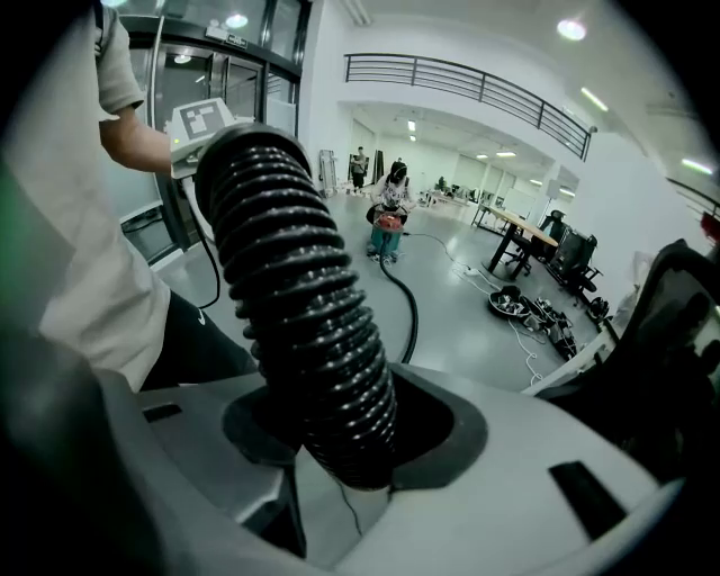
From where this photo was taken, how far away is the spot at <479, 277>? 6.1 ft
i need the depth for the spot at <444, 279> 5.6 ft
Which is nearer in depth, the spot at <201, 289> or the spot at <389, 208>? The spot at <201, 289>
